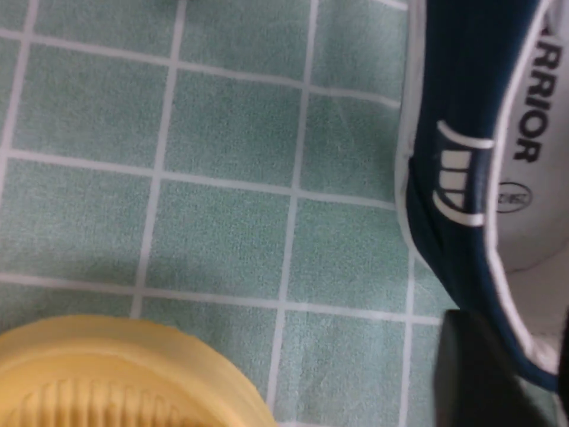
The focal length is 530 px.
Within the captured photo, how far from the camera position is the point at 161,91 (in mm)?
193

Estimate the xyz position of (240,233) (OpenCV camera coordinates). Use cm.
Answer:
(-1.5, 0.7, 19.0)

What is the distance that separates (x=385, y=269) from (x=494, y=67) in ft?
0.319

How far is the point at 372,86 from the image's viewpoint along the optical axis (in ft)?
0.676

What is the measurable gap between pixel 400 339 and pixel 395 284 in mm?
20

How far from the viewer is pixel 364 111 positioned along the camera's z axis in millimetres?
204

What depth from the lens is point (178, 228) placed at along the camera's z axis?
18.7 centimetres

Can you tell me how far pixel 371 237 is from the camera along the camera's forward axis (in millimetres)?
197

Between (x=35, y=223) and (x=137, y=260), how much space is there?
0.112ft

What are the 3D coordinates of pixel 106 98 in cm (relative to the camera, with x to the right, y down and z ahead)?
(-6.1, -4.0, 19.0)

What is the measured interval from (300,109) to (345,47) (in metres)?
0.031

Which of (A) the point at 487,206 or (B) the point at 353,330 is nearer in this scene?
(A) the point at 487,206

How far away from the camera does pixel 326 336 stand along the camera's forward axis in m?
0.189

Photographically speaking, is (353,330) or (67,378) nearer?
(67,378)

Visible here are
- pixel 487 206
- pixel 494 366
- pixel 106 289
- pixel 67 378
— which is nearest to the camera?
pixel 494 366

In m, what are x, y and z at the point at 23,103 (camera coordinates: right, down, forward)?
(-0.087, -0.037, 0.186)

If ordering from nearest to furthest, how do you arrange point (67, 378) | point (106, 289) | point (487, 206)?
1. point (487, 206)
2. point (67, 378)
3. point (106, 289)

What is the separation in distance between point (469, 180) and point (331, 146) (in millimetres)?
84

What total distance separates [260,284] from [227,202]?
31mm

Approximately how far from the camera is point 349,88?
0.671 feet

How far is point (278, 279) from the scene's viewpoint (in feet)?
0.622

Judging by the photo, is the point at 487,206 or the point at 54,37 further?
the point at 54,37

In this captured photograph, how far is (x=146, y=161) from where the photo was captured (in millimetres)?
189
